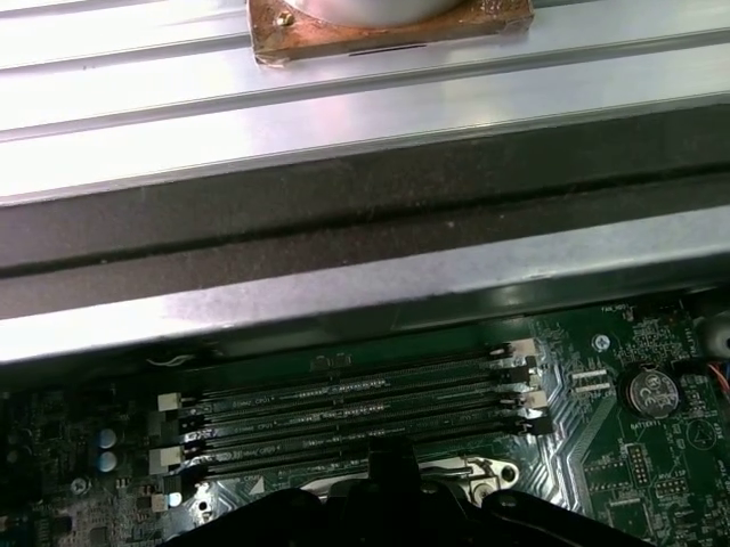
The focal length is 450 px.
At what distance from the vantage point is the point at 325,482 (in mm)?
184

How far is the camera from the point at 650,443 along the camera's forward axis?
0.619 feet

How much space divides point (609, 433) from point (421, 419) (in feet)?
0.263

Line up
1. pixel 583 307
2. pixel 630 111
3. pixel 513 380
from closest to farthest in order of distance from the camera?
pixel 513 380 < pixel 583 307 < pixel 630 111

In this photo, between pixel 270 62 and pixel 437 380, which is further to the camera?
pixel 270 62

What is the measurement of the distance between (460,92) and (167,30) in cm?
17.5

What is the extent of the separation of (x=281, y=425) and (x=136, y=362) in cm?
6.3

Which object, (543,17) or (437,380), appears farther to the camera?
(543,17)

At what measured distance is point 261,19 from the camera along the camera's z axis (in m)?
0.251

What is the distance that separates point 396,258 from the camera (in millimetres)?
53

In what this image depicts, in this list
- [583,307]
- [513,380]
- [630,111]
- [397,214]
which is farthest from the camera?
[630,111]

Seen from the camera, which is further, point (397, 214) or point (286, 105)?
point (286, 105)

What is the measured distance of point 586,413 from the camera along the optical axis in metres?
0.192

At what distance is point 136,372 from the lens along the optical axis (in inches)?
7.61

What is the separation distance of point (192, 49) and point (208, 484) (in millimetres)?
233

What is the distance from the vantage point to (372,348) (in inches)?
7.77

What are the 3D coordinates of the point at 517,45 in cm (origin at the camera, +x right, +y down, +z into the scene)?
(8.7, -13.4, 25.5)

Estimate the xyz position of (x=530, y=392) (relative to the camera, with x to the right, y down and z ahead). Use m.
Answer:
(0.067, 0.046, 0.181)

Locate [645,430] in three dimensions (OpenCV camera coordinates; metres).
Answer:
(0.119, 0.064, 0.190)

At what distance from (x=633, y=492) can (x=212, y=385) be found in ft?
0.597

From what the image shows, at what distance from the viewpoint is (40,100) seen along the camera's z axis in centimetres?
25.3

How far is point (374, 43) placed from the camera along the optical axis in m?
0.252

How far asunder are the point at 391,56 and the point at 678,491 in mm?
253
